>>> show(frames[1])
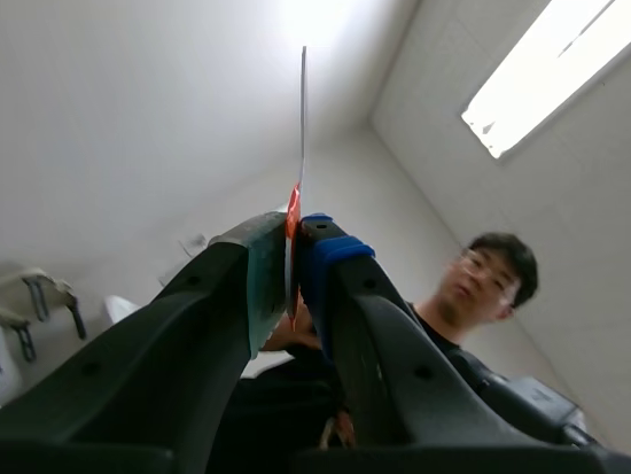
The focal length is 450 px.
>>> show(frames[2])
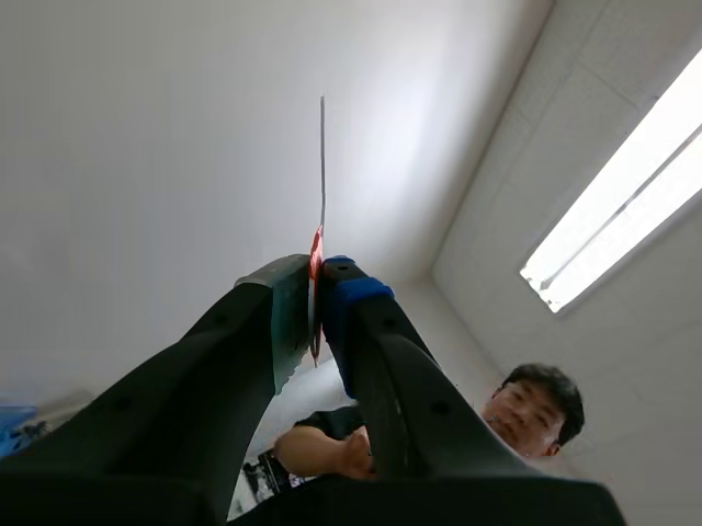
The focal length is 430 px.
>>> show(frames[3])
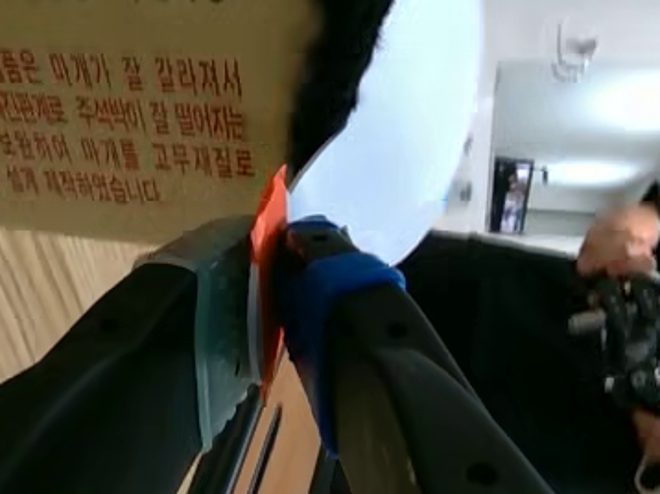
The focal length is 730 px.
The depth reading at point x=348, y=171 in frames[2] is 1.50 meters.
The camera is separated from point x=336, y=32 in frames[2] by 1.06 meters.
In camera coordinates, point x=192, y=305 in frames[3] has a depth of 0.10 meters.
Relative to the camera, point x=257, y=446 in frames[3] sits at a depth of 0.53 meters.
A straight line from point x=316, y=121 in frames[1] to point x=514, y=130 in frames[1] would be 0.93 meters long.
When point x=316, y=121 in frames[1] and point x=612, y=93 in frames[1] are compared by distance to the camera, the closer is point x=612, y=93 in frames[1].
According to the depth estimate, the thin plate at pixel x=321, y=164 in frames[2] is 1.41 meters from the camera.
